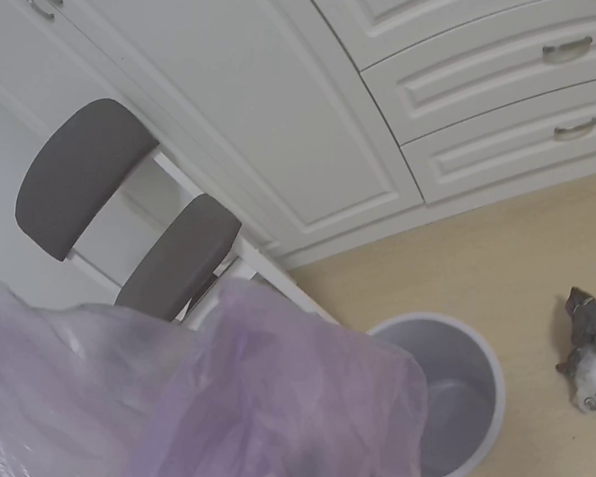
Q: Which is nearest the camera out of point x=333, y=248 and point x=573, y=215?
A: Point x=573, y=215
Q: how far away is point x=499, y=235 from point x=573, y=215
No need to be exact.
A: About 19 cm
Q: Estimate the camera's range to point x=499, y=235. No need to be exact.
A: About 61 cm
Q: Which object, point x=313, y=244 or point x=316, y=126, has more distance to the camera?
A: Point x=313, y=244
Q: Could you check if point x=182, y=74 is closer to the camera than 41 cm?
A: No
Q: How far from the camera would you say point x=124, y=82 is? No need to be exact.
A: About 60 cm
